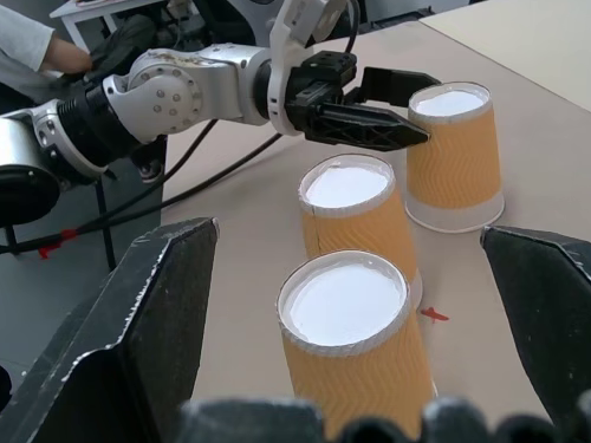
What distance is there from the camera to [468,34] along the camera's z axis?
628 millimetres

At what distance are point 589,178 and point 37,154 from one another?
0.409m

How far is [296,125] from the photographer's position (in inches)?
13.34

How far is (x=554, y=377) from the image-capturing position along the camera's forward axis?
0.246ft

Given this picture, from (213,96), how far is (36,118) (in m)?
0.134

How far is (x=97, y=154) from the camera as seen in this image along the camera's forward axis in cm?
37.7

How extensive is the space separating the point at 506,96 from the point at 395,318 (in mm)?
383

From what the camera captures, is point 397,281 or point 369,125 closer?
point 397,281

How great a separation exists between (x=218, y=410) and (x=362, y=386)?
5.08 inches

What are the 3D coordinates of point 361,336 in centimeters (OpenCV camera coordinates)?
(2.3, 4.0, 16.7)

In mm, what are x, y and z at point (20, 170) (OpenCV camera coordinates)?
(-195, -36, 338)

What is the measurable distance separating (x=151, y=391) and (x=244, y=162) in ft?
1.347

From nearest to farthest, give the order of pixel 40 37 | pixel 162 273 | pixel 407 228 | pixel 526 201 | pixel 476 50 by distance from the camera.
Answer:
1. pixel 162 273
2. pixel 407 228
3. pixel 526 201
4. pixel 476 50
5. pixel 40 37

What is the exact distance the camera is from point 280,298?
0.618ft

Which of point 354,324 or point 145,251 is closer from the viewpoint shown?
point 145,251

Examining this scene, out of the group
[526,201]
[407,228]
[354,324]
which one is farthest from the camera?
[526,201]

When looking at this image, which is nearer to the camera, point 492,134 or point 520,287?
point 520,287

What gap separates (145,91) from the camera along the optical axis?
0.355 meters

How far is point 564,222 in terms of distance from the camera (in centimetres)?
30.6

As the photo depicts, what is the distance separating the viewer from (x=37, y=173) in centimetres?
34.4

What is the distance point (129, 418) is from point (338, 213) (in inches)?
7.01

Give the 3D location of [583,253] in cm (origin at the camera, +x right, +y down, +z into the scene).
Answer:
(4.5, 0.5, 7.2)

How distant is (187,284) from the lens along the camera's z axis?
0.265 ft
